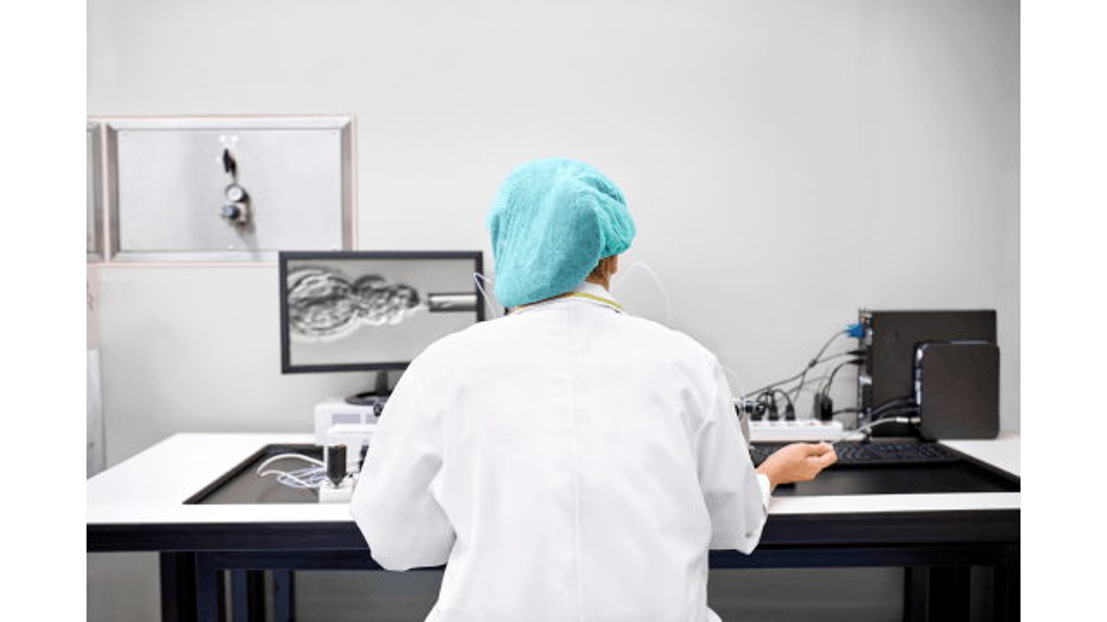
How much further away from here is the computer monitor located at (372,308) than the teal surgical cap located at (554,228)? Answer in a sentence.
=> Measured from the camera, the computer monitor located at (372,308) sits behind the teal surgical cap located at (554,228) by 0.75m.
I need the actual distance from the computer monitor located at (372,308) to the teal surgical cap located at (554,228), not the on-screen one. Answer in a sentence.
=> distance from the computer monitor located at (372,308) to the teal surgical cap located at (554,228) is roughly 0.87m
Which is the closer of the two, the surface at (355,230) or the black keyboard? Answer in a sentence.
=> Comparing the surface at (355,230) and the black keyboard, the smaller distance from the camera belongs to the black keyboard.
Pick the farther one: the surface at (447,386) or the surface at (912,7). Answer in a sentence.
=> As for the surface at (447,386) and the surface at (912,7), the farther away is the surface at (912,7).
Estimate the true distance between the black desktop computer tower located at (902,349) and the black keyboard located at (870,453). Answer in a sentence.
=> In the real scene, the black desktop computer tower located at (902,349) and the black keyboard located at (870,453) are separated by 0.32m, point to point.
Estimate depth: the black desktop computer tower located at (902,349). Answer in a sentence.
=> The black desktop computer tower located at (902,349) appears at a camera distance of 1.75m.
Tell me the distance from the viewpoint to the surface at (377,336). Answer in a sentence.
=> The estimated depth of the surface at (377,336) from the camera is 1.71m.
